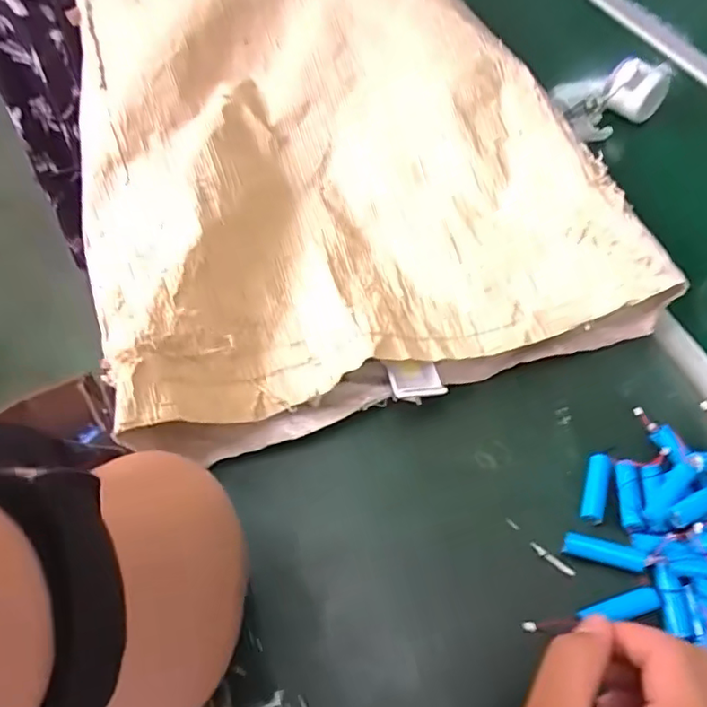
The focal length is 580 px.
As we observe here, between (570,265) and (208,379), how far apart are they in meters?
0.30

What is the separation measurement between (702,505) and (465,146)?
37.2 cm

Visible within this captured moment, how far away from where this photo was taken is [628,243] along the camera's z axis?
0.45 m

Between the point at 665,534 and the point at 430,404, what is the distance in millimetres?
186

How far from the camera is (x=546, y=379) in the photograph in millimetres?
465

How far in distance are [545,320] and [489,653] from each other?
0.799 ft

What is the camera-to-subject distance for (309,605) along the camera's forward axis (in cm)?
37.0

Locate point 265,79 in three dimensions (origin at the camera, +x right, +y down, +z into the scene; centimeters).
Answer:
(-9.3, -29.2, 62.9)

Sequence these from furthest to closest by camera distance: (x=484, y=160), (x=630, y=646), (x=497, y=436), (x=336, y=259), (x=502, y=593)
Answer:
(x=484, y=160), (x=336, y=259), (x=497, y=436), (x=502, y=593), (x=630, y=646)

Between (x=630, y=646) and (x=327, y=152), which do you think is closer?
(x=630, y=646)

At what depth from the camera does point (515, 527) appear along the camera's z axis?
0.40 m

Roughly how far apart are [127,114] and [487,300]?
0.38 meters

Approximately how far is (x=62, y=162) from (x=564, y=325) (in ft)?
3.74

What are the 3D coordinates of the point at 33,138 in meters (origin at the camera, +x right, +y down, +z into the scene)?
(-0.623, -0.420, 1.181)

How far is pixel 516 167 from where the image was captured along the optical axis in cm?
53.1

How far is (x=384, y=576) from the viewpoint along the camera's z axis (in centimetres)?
37.7

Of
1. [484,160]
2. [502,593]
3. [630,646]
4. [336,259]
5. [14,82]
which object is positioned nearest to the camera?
[630,646]

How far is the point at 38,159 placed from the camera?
1.14 meters

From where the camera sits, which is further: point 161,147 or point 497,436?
point 161,147

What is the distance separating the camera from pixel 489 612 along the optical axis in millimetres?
363

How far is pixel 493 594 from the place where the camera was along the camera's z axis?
1.212ft

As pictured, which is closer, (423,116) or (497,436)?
(497,436)

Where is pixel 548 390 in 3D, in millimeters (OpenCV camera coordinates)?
(158, 30, 459)
